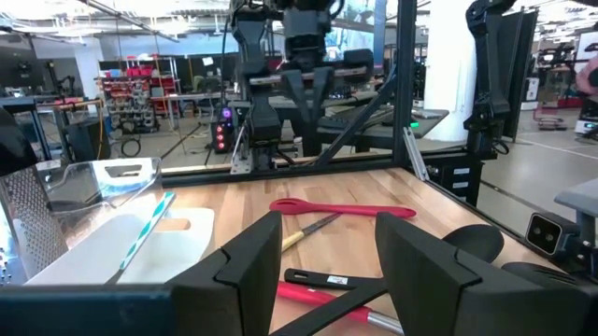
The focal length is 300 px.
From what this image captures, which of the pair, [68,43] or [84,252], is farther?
[68,43]

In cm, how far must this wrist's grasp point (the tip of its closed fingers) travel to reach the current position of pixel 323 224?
30.7

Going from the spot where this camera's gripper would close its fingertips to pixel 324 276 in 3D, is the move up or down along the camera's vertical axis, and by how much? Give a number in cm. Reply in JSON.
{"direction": "down", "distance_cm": 9.2}

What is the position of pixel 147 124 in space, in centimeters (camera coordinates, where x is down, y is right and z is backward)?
(-59.0, -197.3, -384.4)

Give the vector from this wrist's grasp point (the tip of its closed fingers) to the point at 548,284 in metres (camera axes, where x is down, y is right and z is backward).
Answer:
(0.091, 0.229, -0.180)

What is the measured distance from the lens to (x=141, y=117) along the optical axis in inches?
150.23

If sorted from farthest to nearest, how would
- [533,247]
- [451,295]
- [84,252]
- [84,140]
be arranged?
[84,140] → [533,247] → [84,252] → [451,295]

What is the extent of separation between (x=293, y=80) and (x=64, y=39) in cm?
455.6

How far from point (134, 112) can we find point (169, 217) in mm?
3949

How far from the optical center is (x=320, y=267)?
333mm

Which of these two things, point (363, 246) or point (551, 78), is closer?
point (363, 246)

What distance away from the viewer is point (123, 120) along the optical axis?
3.763 metres

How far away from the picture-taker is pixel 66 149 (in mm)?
3085

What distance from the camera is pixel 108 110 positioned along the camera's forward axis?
12.280 ft

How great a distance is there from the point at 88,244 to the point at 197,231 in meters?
0.120

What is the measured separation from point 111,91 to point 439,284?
14.656 ft

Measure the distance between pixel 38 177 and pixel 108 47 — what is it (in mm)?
4312

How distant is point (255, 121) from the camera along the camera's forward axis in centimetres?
66.6

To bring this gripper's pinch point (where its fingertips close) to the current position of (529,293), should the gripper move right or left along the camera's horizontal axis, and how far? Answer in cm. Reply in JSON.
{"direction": "right", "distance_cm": 2.2}

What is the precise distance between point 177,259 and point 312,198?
0.218m

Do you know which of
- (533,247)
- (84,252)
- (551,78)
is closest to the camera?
(84,252)

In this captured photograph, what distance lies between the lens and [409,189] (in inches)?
19.71

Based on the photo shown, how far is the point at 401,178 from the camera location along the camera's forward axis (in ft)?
1.771

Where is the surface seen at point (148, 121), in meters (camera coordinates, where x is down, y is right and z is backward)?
(-0.626, -1.961, -3.843)

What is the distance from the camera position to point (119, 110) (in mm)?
3759

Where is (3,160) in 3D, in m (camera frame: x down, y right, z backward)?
(-0.010, -0.280, -0.281)

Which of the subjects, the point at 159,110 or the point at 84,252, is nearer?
the point at 84,252
